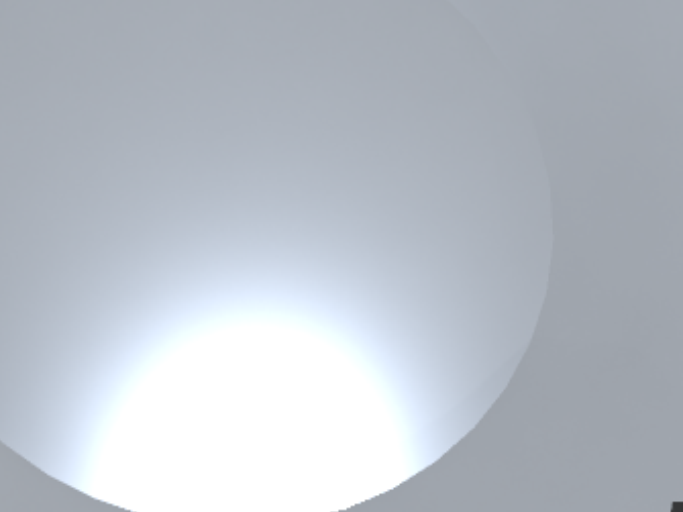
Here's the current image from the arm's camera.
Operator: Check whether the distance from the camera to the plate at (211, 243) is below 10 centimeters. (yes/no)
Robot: no
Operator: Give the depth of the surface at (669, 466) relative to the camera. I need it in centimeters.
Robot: approx. 16 centimeters
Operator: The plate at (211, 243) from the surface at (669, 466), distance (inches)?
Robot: approx. 3 inches
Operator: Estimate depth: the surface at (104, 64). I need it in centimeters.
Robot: approx. 15 centimeters
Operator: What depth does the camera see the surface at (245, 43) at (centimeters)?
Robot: approx. 15 centimeters
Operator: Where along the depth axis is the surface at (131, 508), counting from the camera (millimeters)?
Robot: approx. 182 millimeters
